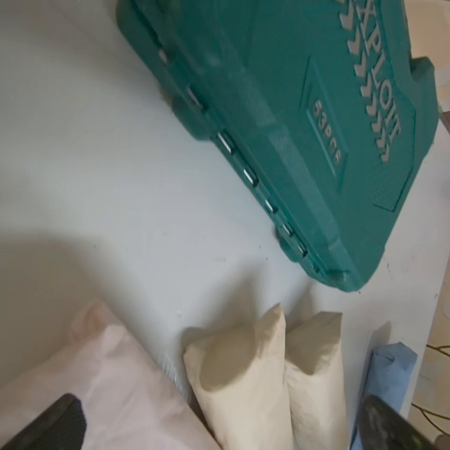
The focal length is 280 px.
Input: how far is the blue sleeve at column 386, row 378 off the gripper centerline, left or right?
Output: right 22.8 centimeters
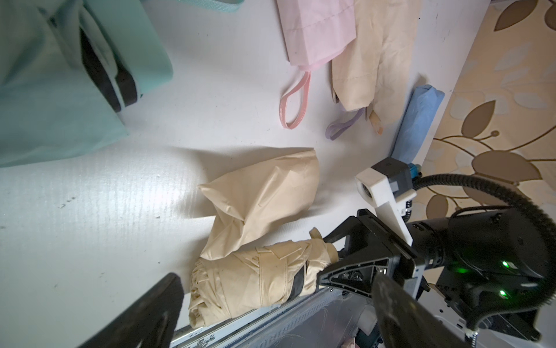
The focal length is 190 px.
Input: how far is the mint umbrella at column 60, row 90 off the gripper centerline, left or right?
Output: left 9.1 centimeters
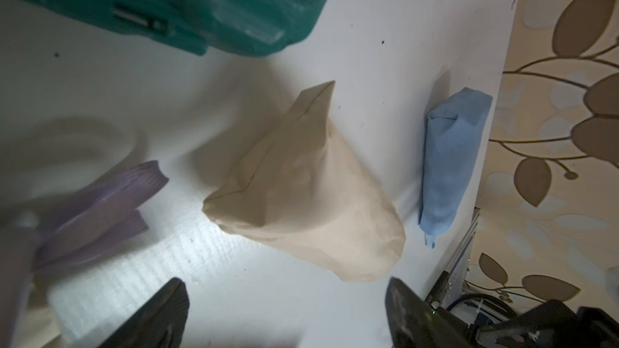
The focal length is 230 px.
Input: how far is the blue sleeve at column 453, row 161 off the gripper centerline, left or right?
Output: right 18.1 centimeters
